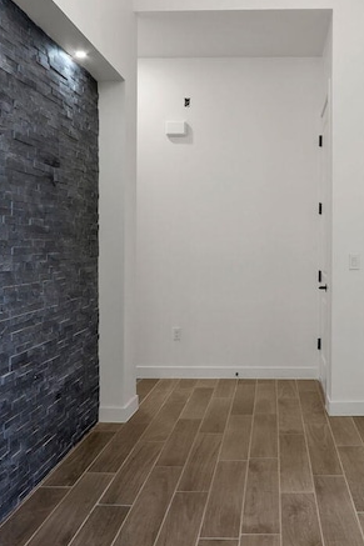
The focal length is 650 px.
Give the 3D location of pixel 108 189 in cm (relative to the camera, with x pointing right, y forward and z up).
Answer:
(-46, 427, 54)

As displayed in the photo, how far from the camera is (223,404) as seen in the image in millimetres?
4733

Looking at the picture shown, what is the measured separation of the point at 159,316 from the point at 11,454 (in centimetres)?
290

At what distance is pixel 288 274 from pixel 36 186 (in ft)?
9.47

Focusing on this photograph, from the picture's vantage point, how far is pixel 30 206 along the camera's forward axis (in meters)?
3.10

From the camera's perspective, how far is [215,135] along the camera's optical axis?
5.61 metres

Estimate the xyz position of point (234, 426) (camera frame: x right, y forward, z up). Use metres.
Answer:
(0.34, 4.14, -0.97)

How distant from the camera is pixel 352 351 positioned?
14.1 ft

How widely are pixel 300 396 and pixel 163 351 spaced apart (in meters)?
1.36

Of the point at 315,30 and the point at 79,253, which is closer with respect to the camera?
the point at 79,253

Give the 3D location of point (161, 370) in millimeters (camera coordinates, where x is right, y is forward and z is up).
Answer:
(-157, 5712, -841)

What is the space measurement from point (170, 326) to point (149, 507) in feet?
9.44

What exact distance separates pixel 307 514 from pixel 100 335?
6.45 ft

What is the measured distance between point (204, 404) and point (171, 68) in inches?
113

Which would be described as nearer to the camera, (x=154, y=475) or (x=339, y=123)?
(x=154, y=475)

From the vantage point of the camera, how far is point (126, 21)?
4.27 meters

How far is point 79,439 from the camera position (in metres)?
3.90

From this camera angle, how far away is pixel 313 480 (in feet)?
10.3

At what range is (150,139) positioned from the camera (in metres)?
5.69

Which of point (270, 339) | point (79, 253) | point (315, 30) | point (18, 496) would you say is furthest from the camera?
point (270, 339)

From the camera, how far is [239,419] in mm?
4314

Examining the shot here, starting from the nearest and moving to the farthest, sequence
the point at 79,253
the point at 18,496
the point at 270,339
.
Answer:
the point at 18,496, the point at 79,253, the point at 270,339
